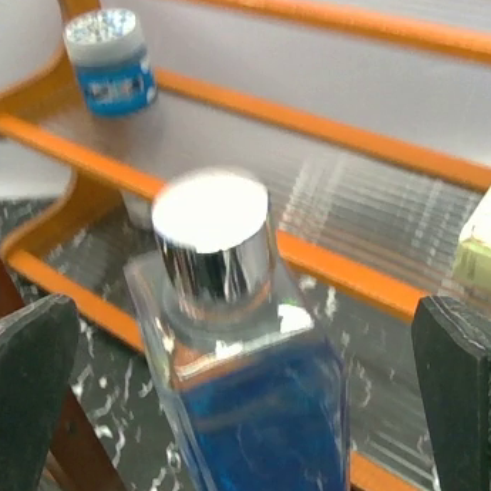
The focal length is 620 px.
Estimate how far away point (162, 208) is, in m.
0.180
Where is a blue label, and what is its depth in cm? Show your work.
Position in the image: (115, 86)
Edges: (83, 95), (154, 79)
Size in pixels = sqrt((154 - 83)**2 + (95 - 79)**2) = 73 px
True size ~ 6.1 cm
Distance from the camera = focal length * true size / size in pixels = 620 * 6.1 / 73 = 51.8 cm
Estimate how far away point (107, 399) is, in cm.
50.1
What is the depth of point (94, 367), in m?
0.527
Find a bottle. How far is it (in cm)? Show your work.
Position in the image: (245, 363)
Edges: (166, 411), (332, 344)
Size in pixels = sqrt((332 - 166)**2 + (411 - 344)**2) = 179 px
True size ~ 5.9 cm
Distance from the camera = focal length * true size / size in pixels = 620 * 5.9 / 179 = 20.4 cm
